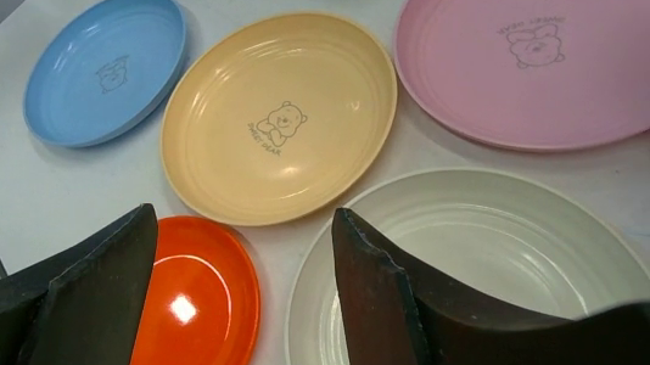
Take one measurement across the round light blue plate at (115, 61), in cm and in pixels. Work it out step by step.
Physical span ≈ 19.8 cm
Opposite edges: (39, 137), (174, 2)
Span in the image = √((174 - 39)² + (137 - 2)²) = 191 px
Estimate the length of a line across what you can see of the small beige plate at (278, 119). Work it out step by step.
Physical span ≈ 19.6 cm
Opposite edges: (178, 193), (380, 44)
Span in the image = √((380 - 178)² + (193 - 44)²) = 251 px
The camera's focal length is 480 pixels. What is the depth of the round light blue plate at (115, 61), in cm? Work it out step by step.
Distance = focal length × physical span / span in the image = 480 × 19.8 / 191 = 49.8 cm
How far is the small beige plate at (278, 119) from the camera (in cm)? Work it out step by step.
Distance = focal length × physical span / span in the image = 480 × 19.6 / 251 = 37.5 cm
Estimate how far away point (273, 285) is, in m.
0.33
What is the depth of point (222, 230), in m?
0.35
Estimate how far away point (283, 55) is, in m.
0.43
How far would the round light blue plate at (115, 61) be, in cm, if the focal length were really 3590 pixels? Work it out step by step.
Distance = focal length × physical span / span in the image = 3590 × 19.8 / 191 = 372.2 cm
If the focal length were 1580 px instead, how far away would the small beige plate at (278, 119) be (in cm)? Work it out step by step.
Distance = focal length × physical span / span in the image = 1580 × 19.6 / 251 = 123.4 cm
